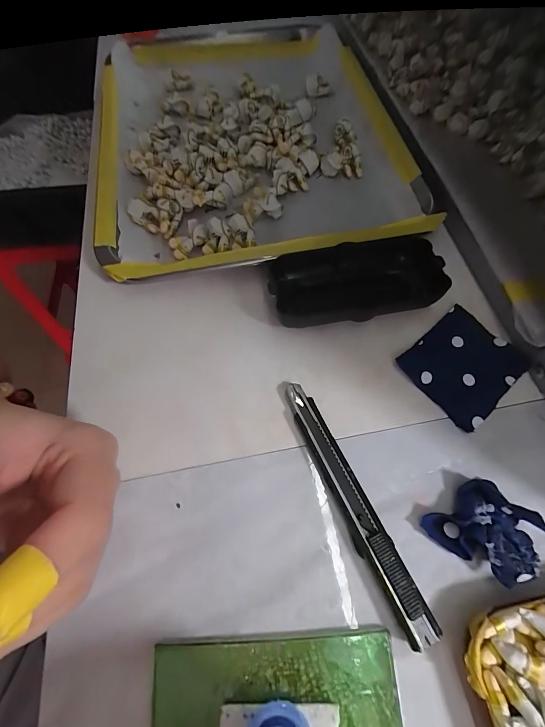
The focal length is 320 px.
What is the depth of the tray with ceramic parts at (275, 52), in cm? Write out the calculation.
Opposite edges: (93, 215), (445, 215)
Physical span across the view ≈ 32.7 cm
Span in the image = 445 - 93 = 352 px
Distance = focal length × physical span / span in the image = 320 × 32.7 / 352 = 29.7 cm
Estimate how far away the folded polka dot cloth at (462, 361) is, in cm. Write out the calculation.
Opposite edges: (422, 335), (495, 408)
Physical span across the view ≈ 6.5 cm
Span in the image = √((495 - 422)² + (408 - 335)²) = 103 px
Distance = focal length × physical span / span in the image = 320 × 6.5 / 103 = 20.2 cm
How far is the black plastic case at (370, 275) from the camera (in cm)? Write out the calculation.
Opposite edges: (272, 295), (444, 260)
Physical span across the view ≈ 12.0 cm
Span in the image = √((444 - 272)² + (295 - 260)²) = 176 px
Distance = focal length × physical span / span in the image = 320 × 12.0 / 176 = 21.8 cm
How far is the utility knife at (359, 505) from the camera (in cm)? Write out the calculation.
Opposite edges: (286, 384), (432, 646)
Physical span across the view ≈ 15.9 cm
Span in the image = √((432 - 286)² + (646 - 384)²) = 300 px
Distance = focal length × physical span / span in the image = 320 × 15.9 / 300 = 17.0 cm
